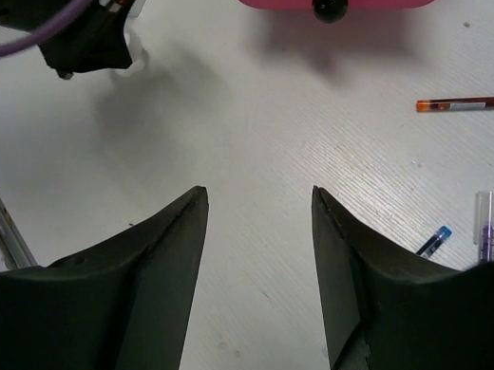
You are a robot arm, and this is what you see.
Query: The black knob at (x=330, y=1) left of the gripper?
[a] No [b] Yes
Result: a
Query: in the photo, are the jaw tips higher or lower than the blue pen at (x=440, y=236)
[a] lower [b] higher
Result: b
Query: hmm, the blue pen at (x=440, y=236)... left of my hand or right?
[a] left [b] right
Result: b
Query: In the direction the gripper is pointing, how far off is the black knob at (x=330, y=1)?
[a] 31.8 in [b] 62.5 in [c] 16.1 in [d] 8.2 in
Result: d
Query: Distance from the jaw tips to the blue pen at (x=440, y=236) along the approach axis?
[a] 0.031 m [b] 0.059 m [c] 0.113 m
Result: b
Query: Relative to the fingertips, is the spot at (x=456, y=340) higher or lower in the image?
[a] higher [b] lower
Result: b
